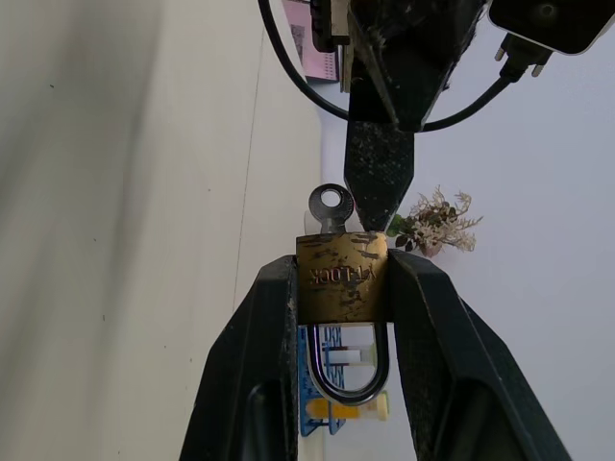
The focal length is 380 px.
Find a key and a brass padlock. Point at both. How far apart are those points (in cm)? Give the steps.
Key: at (330, 209), depth ≈ 10.8 cm
Brass padlock: at (341, 280), depth ≈ 9.2 cm
Difference in the image plane ≈ 1.8 cm
Depth difference = 10.8 - 9.2 = 1.6 cm
Straight-line distance = sqrt(difference in the image plane^2 + depth difference^2) = sqrt(1.8^2 + 1.6^2) = 2.4 cm
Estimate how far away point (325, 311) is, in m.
0.091
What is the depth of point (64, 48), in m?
0.193
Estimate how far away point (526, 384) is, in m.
0.060
